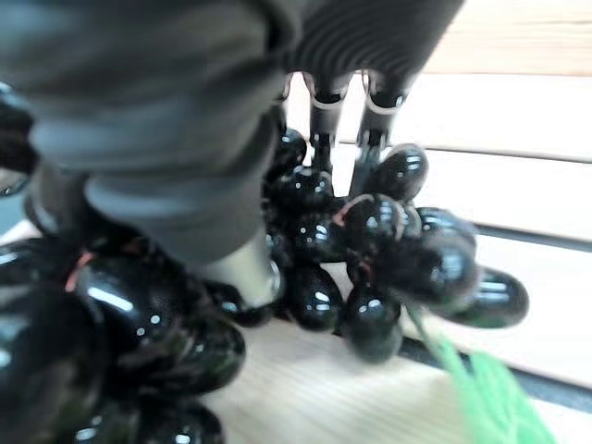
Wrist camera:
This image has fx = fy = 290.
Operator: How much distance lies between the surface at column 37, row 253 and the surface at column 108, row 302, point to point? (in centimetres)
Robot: The distance from the surface at column 37, row 253 to the surface at column 108, row 302 is 3 cm.
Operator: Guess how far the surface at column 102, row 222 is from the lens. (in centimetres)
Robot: The distance between the lens and the surface at column 102, row 222 is 8 cm.
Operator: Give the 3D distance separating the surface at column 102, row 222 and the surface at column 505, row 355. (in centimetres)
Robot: Going straight from the surface at column 102, row 222 to the surface at column 505, row 355 covers 15 cm.
